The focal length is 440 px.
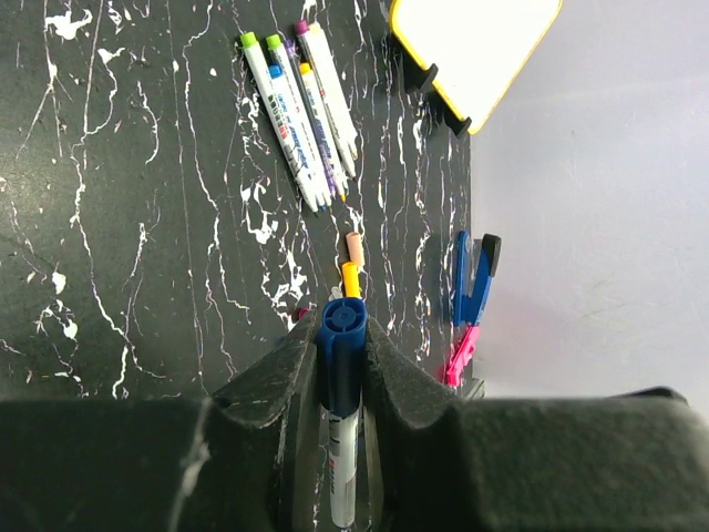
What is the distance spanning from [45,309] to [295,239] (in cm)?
17.4

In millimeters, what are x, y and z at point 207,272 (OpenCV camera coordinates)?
(-82, 2, 255)

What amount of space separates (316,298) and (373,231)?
11.6 cm

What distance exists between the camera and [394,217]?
477 millimetres

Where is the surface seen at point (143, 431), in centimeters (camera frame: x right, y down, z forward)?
(-1.5, 1.2, 3.2)

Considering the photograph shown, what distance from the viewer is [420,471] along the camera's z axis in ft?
0.146

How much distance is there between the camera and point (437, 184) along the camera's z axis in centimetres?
58.9

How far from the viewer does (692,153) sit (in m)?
0.613

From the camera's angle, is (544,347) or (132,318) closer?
(132,318)

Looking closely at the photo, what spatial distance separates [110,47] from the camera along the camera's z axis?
20.1cm

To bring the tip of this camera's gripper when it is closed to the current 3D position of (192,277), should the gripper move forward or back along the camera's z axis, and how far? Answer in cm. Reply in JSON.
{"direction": "forward", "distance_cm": 9.7}

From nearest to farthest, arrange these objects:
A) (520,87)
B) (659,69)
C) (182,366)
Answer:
(182,366), (659,69), (520,87)

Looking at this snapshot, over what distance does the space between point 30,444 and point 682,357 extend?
0.828 metres

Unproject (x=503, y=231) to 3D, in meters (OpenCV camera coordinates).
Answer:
(0.274, -0.066, 0.758)

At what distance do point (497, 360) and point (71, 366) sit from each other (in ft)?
2.420

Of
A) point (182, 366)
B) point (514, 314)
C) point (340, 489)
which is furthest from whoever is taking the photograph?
point (514, 314)

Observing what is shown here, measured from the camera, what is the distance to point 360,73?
40.3 centimetres

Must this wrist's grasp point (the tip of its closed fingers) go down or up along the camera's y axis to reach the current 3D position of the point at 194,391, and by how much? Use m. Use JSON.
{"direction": "down", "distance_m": 0.052}

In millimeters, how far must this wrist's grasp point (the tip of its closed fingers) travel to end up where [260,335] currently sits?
160

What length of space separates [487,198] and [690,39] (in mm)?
344

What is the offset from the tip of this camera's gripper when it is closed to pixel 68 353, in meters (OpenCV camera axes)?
(-0.121, 0.018, 0.040)

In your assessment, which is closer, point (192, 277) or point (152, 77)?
point (152, 77)

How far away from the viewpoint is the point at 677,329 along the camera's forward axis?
2.135 ft

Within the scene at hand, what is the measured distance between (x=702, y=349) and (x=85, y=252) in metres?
0.796

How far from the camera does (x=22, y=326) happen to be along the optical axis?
0.174m

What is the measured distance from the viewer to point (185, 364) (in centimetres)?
24.3

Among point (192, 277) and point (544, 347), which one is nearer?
point (192, 277)
